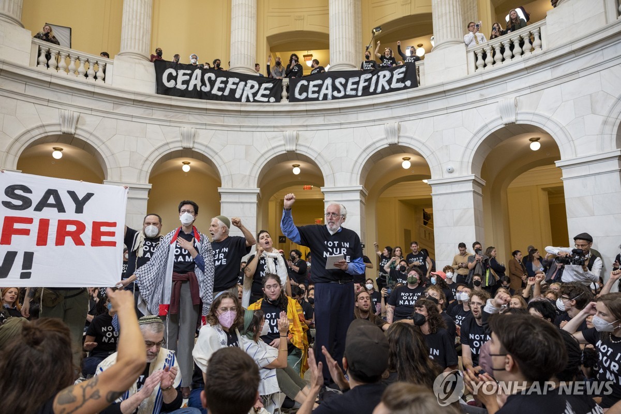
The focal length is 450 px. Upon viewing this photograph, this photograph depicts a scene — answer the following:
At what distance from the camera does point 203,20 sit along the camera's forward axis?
1841cm

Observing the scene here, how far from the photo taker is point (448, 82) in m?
12.7

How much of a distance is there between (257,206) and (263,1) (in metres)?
10.1

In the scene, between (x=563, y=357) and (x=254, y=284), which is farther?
(x=254, y=284)

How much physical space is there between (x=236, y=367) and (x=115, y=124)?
12.5 m

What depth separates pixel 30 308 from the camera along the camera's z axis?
6215mm

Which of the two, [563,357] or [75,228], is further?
[75,228]

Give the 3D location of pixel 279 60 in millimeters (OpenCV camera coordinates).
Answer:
(-1086, -5172, 15914)

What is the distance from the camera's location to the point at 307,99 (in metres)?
14.4

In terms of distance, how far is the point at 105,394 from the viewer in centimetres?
188

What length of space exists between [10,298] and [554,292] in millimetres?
7228

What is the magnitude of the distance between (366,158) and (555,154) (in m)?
6.44

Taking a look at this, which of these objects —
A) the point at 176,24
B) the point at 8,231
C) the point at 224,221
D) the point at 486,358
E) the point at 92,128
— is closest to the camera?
the point at 486,358

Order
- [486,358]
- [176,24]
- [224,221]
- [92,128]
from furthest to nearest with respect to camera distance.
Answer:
[176,24], [92,128], [224,221], [486,358]

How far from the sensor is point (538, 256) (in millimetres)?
11703

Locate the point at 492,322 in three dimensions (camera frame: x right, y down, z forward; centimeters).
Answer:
(104, 66, 257)

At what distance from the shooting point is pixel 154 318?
137 inches

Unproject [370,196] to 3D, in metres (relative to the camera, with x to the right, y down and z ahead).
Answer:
(2.26, -0.38, 17.03)

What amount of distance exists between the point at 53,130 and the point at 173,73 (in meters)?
3.82

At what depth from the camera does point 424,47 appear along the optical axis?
21.6 meters

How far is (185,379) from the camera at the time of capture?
4820 millimetres

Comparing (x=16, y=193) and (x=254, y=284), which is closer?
(x=16, y=193)

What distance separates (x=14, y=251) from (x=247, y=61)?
502 inches
